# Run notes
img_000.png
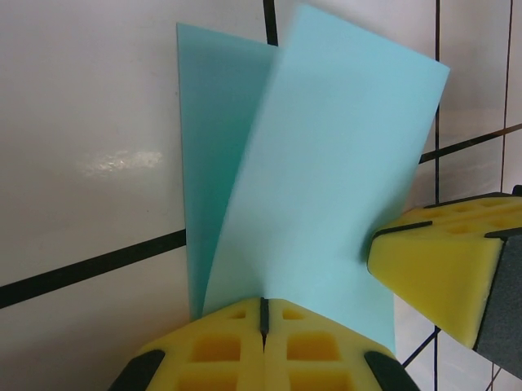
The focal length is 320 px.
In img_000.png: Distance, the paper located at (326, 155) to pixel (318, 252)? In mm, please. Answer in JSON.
{"result_mm": 32}
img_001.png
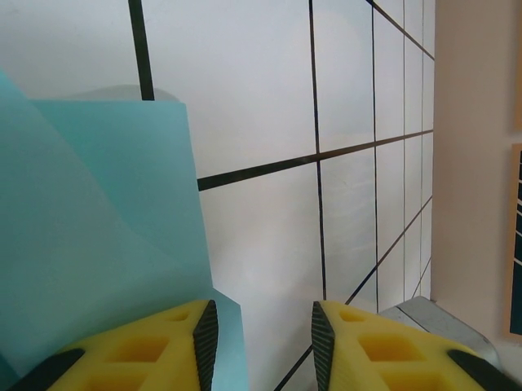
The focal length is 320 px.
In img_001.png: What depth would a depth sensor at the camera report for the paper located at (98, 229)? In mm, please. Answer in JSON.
{"result_mm": 76}
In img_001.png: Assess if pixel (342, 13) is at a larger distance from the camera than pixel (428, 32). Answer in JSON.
{"result": false}
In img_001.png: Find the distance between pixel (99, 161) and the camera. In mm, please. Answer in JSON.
{"result_mm": 75}
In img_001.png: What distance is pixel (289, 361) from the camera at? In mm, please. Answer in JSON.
{"result_mm": 155}
